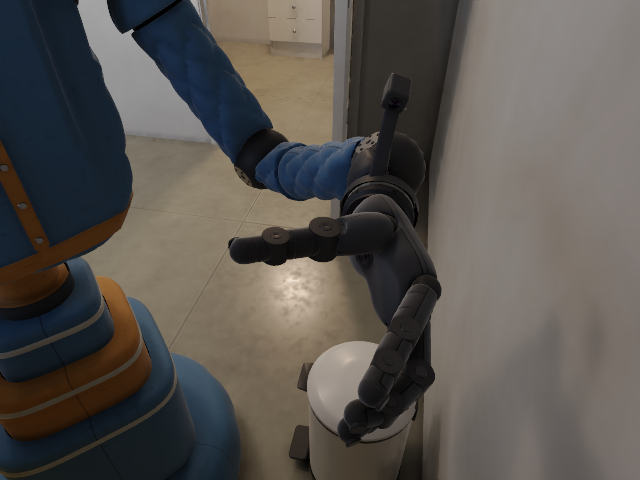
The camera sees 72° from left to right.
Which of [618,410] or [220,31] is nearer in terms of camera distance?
[618,410]

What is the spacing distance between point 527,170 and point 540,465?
0.354 m

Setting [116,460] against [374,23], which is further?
[374,23]

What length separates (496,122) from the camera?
820mm

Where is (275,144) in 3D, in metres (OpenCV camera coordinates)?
(-0.065, -0.140, 0.643)

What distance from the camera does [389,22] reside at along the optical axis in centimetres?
211.8

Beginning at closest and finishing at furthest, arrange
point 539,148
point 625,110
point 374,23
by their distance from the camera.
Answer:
point 625,110
point 539,148
point 374,23

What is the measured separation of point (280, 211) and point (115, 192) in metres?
1.535

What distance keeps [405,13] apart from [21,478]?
2.190 meters

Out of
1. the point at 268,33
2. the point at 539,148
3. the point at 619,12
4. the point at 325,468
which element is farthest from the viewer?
the point at 268,33

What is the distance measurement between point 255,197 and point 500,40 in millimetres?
1544

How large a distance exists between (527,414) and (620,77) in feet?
1.099

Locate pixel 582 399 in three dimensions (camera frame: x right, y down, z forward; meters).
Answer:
(0.208, 0.127, 0.349)

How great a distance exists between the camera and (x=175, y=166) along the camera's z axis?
8.211 feet

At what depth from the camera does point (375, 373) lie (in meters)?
0.218

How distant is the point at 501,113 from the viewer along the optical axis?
787mm

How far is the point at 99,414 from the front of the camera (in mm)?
809

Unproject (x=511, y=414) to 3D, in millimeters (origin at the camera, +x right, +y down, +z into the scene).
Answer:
(225, 205, 516)

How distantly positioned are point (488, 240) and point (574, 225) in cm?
35.3

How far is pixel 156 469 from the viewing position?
3.098ft

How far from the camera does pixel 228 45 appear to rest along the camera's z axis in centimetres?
447.4

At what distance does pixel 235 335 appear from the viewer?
155.2 cm
